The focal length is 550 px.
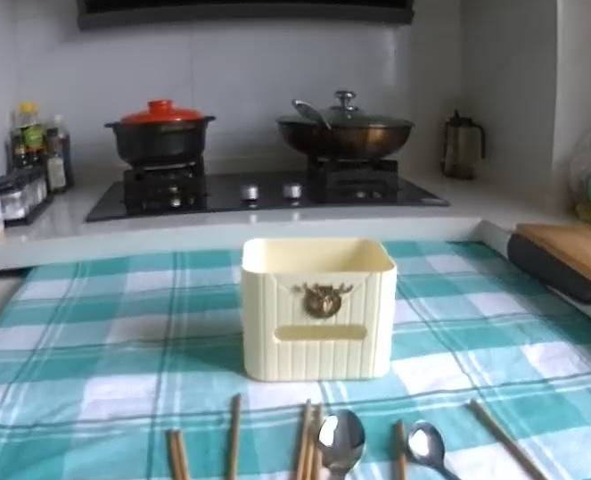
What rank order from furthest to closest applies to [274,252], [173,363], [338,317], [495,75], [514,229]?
[495,75]
[514,229]
[274,252]
[173,363]
[338,317]

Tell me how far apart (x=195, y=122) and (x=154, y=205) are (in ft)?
0.685

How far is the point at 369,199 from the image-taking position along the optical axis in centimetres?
119.3

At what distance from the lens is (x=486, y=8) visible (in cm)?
138.8

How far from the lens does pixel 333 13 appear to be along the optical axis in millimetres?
1405

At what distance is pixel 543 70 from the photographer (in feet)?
3.835

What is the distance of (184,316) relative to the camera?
0.753m

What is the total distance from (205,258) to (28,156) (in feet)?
2.138

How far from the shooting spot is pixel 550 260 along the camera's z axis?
33.06 inches

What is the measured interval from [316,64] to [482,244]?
0.738m

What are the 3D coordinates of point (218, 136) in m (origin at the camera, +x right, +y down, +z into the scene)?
(-0.209, -0.293, 1.524)

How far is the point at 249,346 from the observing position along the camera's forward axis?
1.926 ft

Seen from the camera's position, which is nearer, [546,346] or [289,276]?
[289,276]

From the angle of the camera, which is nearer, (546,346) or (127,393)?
(127,393)

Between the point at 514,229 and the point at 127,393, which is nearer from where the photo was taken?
the point at 127,393

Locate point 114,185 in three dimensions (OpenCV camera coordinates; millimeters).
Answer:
(-463, -153, 1375)

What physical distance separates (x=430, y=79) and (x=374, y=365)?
1.212 meters

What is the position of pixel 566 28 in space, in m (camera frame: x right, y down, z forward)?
(0.616, -0.508, 1.091)

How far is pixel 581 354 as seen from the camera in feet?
2.139

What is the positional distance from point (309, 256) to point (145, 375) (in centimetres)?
24.3

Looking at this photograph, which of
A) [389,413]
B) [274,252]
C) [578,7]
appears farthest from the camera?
[578,7]

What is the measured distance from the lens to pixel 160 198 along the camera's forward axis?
118.2 cm

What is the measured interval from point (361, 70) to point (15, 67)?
0.963 meters
